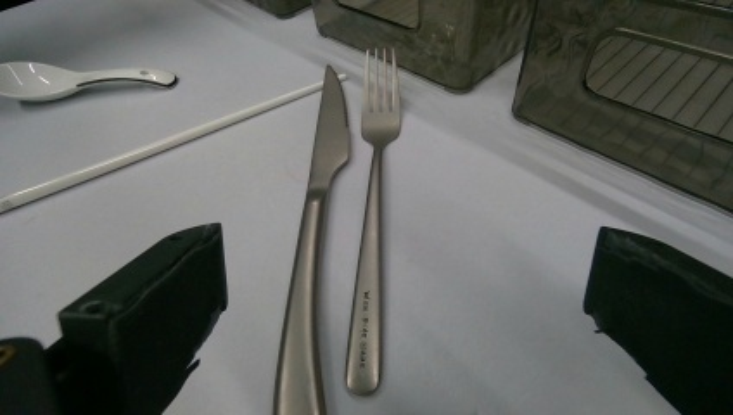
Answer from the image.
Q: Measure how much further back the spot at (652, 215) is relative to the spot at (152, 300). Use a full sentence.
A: The spot at (652, 215) is more remote from the camera than the spot at (152, 300) by 10.0 centimetres.
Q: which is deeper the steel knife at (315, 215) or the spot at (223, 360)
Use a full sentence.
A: Of the steel knife at (315, 215) and the spot at (223, 360), the camera is farther from the steel knife at (315, 215).
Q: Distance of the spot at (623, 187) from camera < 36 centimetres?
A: Yes.
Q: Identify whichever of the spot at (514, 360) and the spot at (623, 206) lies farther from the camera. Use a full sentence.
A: Measured from the camera, the farther of the spot at (514, 360) and the spot at (623, 206) is the spot at (623, 206).
